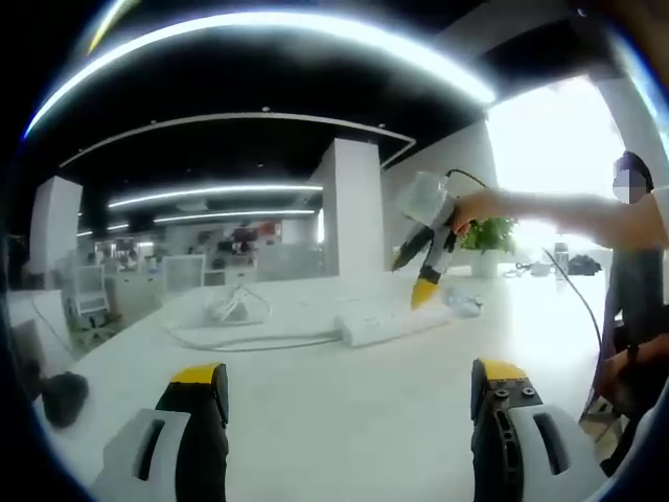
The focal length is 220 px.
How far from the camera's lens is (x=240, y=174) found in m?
3.514

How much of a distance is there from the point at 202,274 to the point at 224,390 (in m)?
1.922

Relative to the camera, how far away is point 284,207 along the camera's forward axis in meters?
4.397

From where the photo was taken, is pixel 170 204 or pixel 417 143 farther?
pixel 170 204

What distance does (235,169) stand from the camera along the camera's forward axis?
131.82 inches

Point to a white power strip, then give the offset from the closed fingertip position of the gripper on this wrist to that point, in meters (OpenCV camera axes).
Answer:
[378,323], offset (0.055, 0.046, 0.196)

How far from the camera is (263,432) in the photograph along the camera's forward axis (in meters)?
0.122

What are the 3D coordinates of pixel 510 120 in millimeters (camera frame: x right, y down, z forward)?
(1840, -1531, 1556)

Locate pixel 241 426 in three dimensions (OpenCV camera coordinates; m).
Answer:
(-0.081, 0.132, 0.124)

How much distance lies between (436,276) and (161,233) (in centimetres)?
505.0

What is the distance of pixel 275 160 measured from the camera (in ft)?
10.887

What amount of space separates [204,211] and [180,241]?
0.793m

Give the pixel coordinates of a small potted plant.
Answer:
[490, 238]

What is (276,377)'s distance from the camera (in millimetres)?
208

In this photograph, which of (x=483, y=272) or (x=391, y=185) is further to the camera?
(x=391, y=185)

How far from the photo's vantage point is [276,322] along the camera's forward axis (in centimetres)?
37.9

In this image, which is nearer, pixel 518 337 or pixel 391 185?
pixel 518 337

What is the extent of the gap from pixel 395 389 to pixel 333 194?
2884 mm

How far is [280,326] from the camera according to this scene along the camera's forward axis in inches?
14.08
